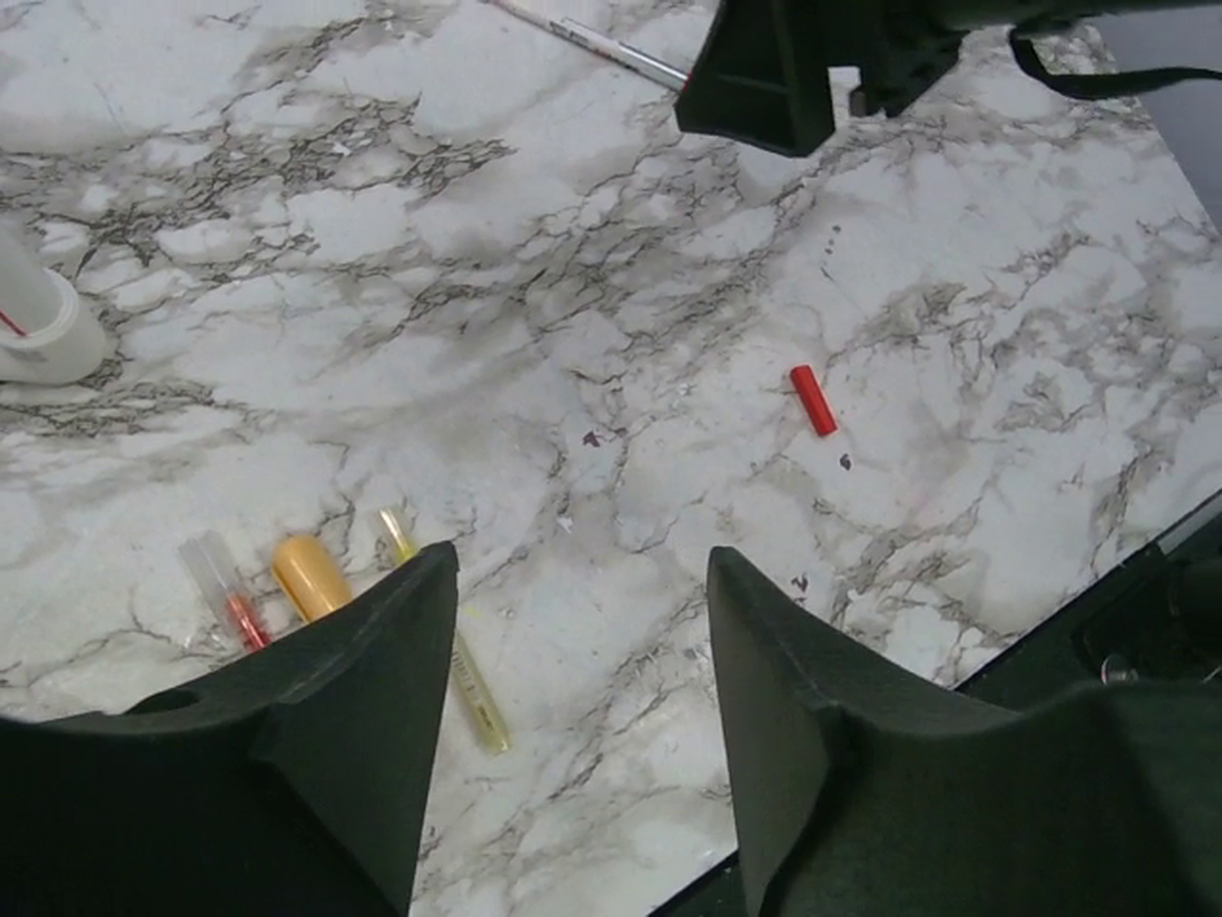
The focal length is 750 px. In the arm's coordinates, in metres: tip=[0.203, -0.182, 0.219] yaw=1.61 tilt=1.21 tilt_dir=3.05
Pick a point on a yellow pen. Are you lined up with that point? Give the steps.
Yellow pen: at (489, 725)
Spot straight below the gripper: (457, 644)
Offset right in the picture ≈ 0.016 m
Offset up in the picture ≈ -0.035 m
Picture right, in the arm's axes = (cos(yaw), sin(yaw)) = (cos(1.61), sin(1.61)) = (-0.039, 0.999)
Picture up, in the arm's axes = (-sin(yaw), cos(yaw)) = (-0.999, -0.039)
Move = offset right × picture right + offset up × picture up = 0.016 × (-0.039, 0.999) + (-0.035) × (-0.999, -0.039) = (0.034, 0.017) m
Target = tip + move = (0.203, -0.182) + (0.034, 0.017) = (0.237, -0.165) m
Distance to move = √(0.034² + 0.017²) = 0.038 m
Lined up (within 0.02 m)? 0.038 ≥ 0.02, so no
